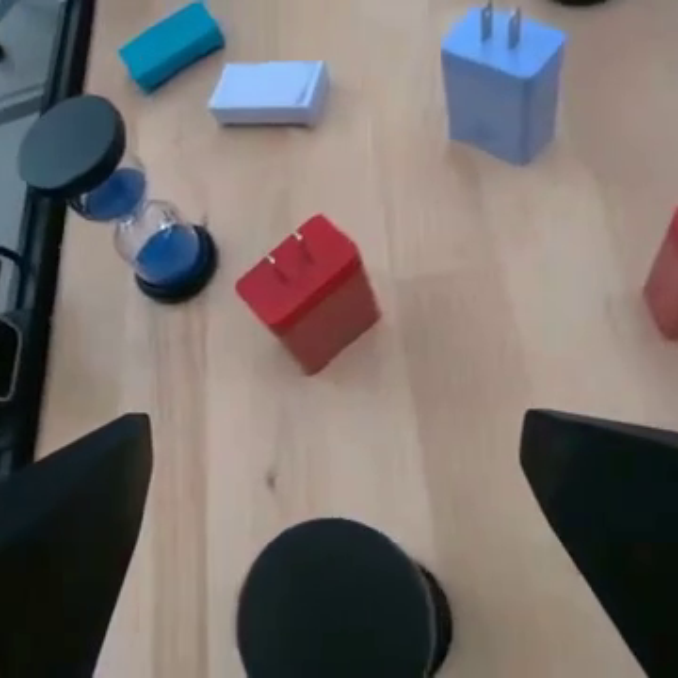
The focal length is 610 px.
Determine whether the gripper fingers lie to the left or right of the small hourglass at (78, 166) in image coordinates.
right
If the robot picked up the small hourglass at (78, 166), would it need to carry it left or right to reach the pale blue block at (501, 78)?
right
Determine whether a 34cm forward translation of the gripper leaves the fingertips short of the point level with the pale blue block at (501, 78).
nope
